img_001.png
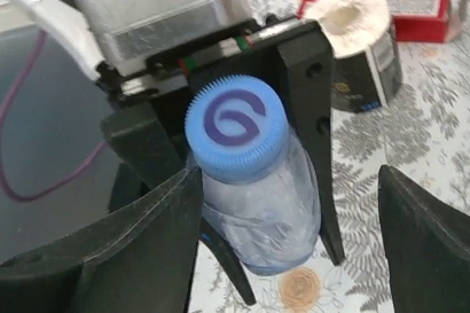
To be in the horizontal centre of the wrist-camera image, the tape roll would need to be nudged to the left.
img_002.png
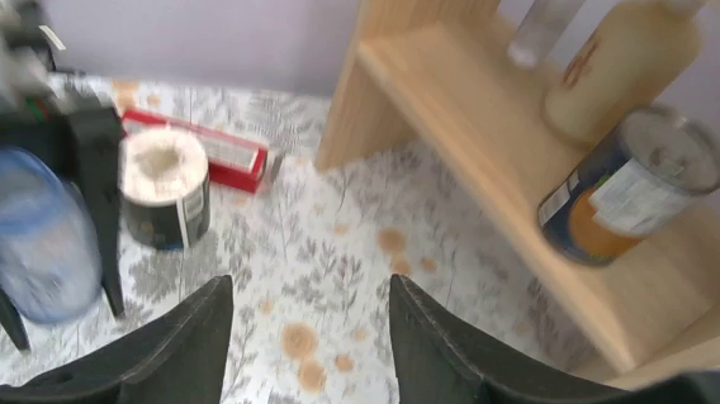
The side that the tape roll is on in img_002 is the left.
